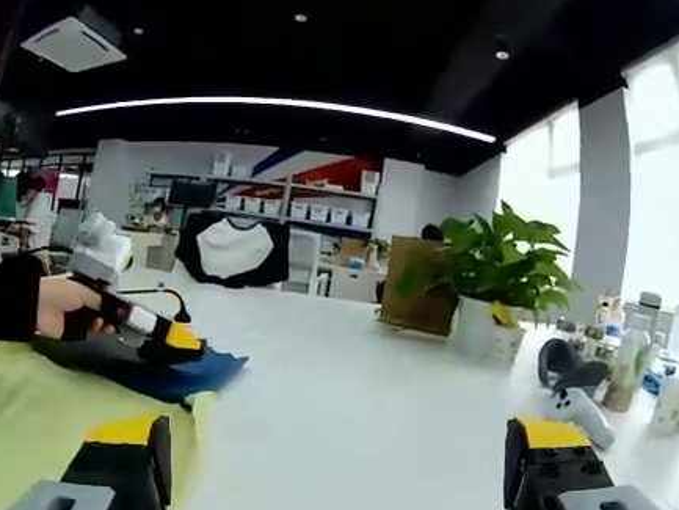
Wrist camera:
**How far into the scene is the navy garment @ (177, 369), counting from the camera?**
0.38 meters

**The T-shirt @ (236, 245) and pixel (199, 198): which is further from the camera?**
Pixel (199, 198)

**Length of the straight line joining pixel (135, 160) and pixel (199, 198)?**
2.96 meters

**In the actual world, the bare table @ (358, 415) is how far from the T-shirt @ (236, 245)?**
1.03 meters

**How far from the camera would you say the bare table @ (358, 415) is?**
0.37 meters

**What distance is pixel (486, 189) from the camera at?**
4.39 meters

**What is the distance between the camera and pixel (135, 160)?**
5.38 meters

